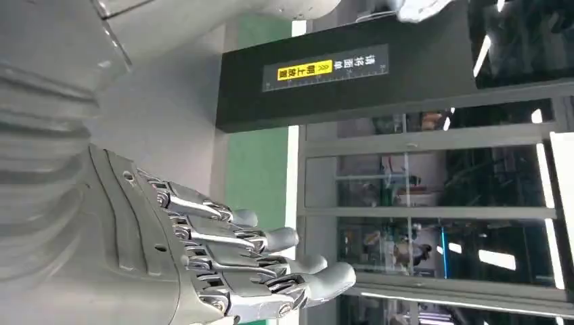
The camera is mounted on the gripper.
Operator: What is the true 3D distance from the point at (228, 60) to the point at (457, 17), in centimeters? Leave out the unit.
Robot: 37.2
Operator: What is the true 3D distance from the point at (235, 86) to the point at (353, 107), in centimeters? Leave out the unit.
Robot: 21.7
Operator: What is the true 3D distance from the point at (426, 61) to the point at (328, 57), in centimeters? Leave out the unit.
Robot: 14.4
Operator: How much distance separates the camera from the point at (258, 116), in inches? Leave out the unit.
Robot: 19.2
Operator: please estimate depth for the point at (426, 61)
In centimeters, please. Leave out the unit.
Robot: 40.8
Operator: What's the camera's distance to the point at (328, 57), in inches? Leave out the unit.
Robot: 18.3
